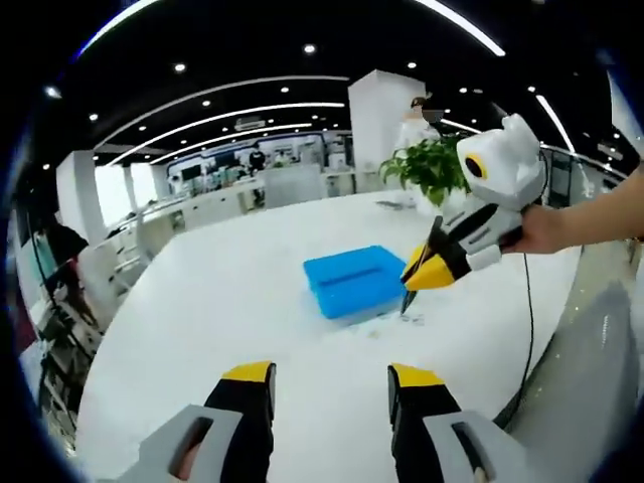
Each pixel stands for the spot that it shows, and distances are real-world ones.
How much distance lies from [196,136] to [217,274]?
5438mm

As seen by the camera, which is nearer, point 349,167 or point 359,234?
point 359,234

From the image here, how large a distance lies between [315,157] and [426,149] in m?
2.98

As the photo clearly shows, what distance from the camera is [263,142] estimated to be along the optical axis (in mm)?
4304

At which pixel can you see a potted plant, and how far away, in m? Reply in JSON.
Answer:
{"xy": [428, 166], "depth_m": 0.635}

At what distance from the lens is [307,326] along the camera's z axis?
1.073ft

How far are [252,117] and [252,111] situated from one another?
652 mm

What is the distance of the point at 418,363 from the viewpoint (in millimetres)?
241

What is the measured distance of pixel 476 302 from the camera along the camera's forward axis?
0.32m

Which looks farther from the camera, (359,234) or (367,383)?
(359,234)

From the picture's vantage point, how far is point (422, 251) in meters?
0.20

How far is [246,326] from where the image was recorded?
0.34 meters

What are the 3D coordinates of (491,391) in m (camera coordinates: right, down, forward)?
(0.197, 0.163, 0.172)

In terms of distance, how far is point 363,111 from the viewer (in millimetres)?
2692

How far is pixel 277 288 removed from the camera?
0.43m

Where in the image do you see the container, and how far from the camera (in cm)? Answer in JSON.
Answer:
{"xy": [354, 283], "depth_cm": 41.4}

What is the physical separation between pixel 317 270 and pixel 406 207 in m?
0.60

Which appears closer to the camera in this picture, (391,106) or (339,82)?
(391,106)

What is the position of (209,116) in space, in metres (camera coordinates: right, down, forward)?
(-2.450, -2.863, 2.949)
